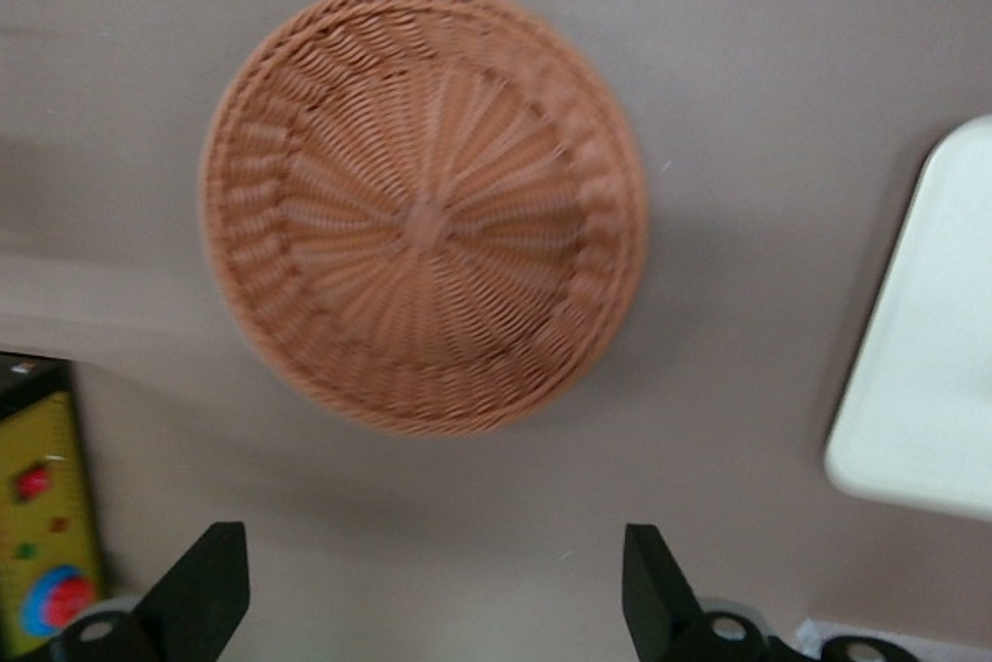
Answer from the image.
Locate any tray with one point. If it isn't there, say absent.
[946, 353]

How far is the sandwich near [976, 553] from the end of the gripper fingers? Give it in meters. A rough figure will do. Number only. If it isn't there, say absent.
absent

